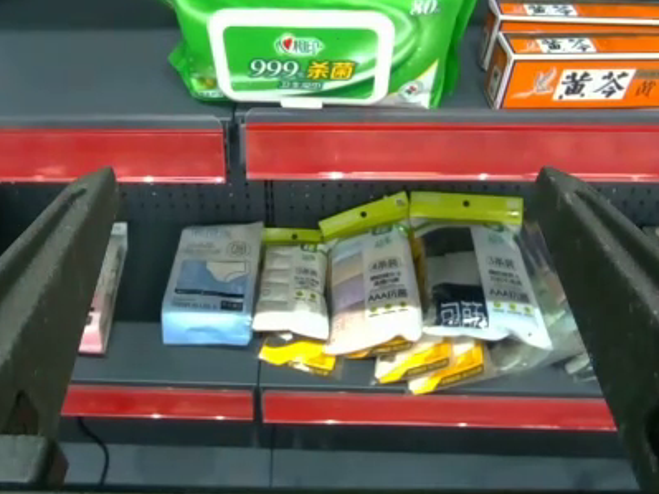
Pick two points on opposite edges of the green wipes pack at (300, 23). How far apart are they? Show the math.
True span ≈ 17.6 cm
Edge pixels: (180, 28), (468, 17)
Span in pixels = √((468 − 180)² + (28 − 17)²) = 288 px
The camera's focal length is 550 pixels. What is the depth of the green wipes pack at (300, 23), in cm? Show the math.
Depth = focal length × true span ÷ span in pixels = 550 × 17.6 ÷ 288 = 33.6 cm
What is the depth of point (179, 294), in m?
0.733
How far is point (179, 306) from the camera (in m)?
0.720
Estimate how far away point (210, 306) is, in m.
0.722
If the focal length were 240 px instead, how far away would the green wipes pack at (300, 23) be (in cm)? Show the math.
Depth = focal length × true span ÷ span in pixels = 240 × 17.6 ÷ 288 = 14.7 cm
